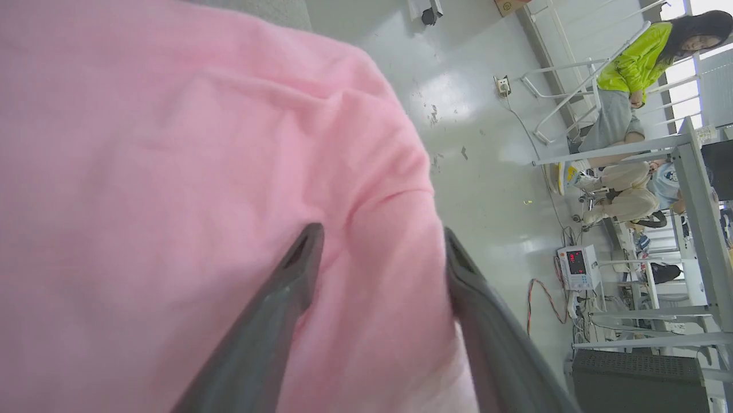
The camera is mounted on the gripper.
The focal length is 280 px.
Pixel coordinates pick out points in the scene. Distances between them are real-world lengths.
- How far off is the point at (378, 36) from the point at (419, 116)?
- approximately 30.9 centimeters
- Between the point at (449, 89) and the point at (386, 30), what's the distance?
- approximately 39.2 centimeters
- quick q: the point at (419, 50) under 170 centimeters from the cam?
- yes
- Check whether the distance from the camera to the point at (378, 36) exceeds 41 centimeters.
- yes
